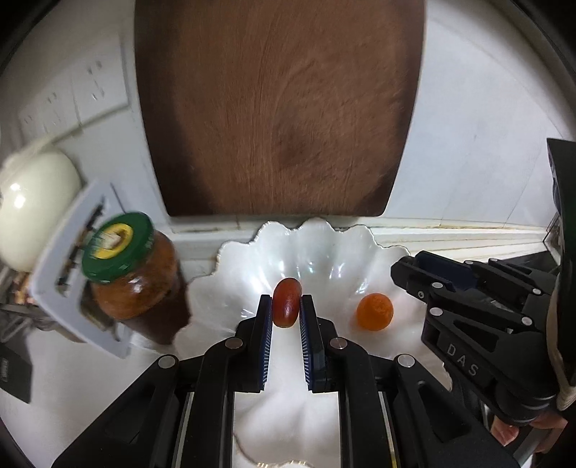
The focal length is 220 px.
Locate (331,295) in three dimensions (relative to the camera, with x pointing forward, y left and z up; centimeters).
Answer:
(28.1, -6.0, -6.6)

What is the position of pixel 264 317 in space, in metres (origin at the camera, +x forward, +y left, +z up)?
(0.094, 0.009, -0.032)

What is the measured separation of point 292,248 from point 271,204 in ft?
0.24

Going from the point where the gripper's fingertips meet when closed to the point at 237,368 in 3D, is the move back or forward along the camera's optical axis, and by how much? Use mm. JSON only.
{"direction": "back", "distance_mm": 64}

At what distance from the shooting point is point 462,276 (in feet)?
0.39

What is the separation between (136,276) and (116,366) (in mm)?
172

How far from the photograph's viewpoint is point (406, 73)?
5.36 inches

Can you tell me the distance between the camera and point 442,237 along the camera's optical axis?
1.074 feet

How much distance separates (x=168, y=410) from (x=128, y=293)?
15.1 centimetres

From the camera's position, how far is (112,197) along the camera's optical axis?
22.3cm

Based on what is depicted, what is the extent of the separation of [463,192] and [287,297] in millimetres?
355

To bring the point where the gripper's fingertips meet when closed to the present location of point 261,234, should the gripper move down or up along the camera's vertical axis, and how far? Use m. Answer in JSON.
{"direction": "up", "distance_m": 0.047}

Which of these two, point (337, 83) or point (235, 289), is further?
point (235, 289)

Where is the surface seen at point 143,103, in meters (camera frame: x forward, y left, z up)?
(0.146, 0.134, 0.134)

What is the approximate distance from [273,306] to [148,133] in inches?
7.93

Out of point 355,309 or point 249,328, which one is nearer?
point 249,328

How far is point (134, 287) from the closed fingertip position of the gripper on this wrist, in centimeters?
13.0

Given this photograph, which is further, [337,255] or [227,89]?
[337,255]

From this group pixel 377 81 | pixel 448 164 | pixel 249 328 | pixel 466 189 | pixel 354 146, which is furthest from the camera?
pixel 466 189

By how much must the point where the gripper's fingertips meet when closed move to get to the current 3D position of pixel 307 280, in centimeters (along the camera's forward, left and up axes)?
(16.0, -2.9, -1.3)

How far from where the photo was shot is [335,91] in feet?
0.52

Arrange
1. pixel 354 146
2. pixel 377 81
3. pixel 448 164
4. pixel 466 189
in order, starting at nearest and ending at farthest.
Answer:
pixel 377 81, pixel 354 146, pixel 448 164, pixel 466 189

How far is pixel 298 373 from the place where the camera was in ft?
0.69

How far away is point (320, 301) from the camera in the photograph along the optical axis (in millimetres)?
274

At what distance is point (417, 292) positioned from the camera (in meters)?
0.12

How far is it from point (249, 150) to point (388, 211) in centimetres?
21.8

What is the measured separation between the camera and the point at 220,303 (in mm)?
230
